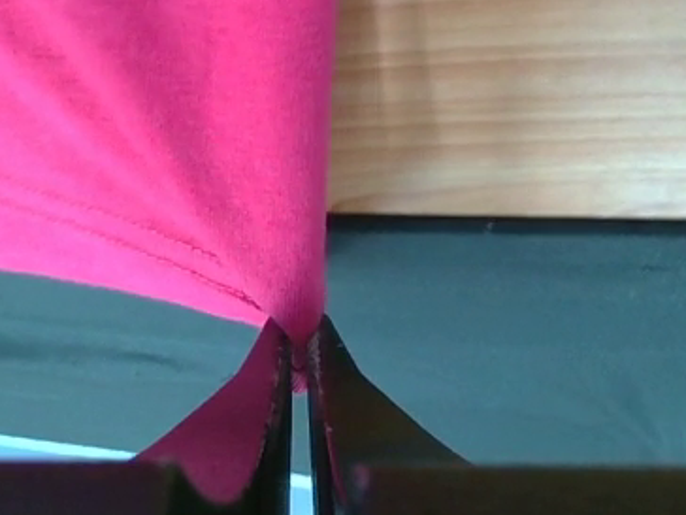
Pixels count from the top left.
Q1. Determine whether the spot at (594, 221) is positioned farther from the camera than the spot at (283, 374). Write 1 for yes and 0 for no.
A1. 1

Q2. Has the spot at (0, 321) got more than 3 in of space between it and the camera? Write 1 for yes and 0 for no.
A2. 1

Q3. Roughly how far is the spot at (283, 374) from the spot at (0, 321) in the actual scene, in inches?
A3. 5.1 in

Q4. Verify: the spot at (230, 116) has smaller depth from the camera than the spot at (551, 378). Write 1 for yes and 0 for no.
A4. 1

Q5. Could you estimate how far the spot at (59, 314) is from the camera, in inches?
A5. Approximately 7.8 in.

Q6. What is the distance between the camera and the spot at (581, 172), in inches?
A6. The spot at (581, 172) sits about 5.0 in away.

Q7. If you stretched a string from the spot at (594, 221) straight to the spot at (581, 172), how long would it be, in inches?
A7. Straight line: 0.5 in.

